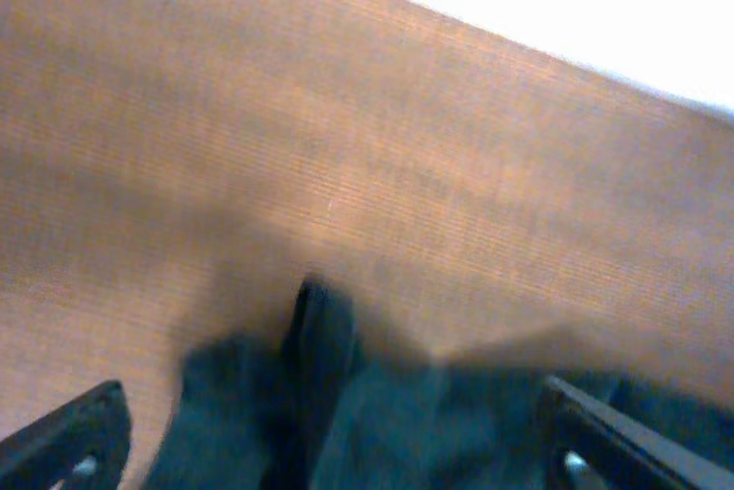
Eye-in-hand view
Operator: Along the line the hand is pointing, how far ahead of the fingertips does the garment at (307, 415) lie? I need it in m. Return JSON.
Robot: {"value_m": 0.050}
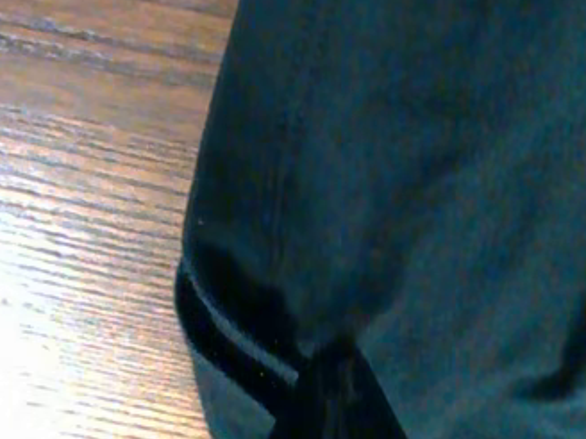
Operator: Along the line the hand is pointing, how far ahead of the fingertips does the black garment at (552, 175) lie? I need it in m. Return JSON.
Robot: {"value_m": 0.016}
